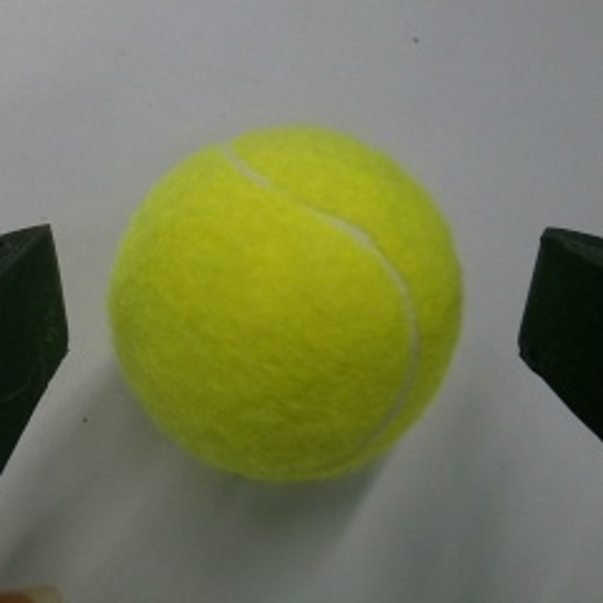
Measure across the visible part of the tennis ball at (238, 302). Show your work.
Real size ≈ 5.9 cm
Edges: (109, 302), (458, 302)
Size in the image = 458 - 109 = 349 px
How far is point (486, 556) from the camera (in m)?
0.125
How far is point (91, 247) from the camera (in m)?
0.142
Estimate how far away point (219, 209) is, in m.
0.081
